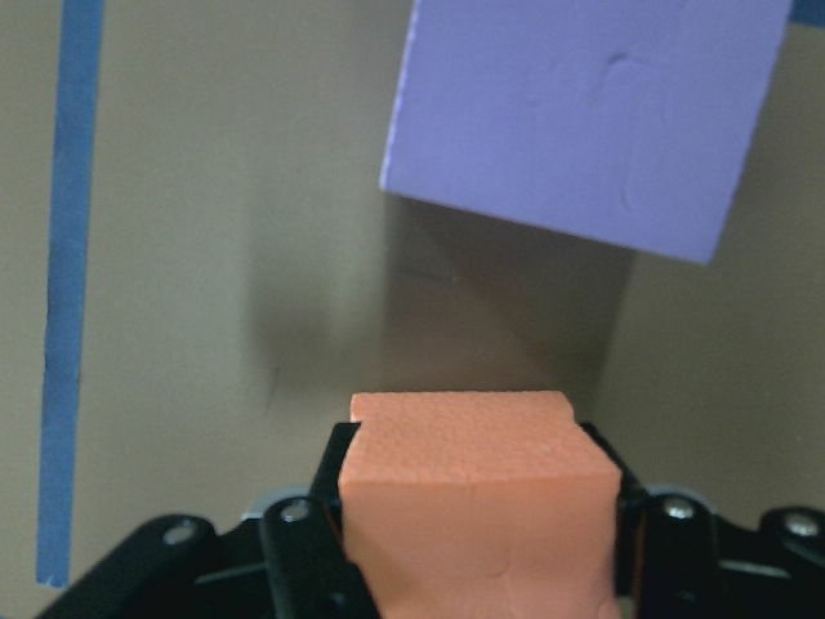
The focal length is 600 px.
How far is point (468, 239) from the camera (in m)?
0.167
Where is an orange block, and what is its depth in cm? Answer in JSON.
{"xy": [480, 495], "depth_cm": 10.9}
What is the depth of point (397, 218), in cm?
16.5
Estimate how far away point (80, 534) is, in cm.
18.2
